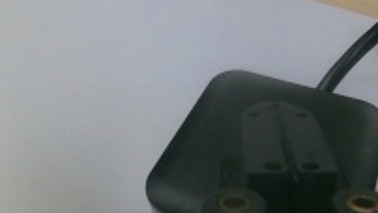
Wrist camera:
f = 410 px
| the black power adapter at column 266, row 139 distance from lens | 91mm. |
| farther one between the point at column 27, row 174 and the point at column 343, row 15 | The point at column 343, row 15. |
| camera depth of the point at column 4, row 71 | 246mm. |
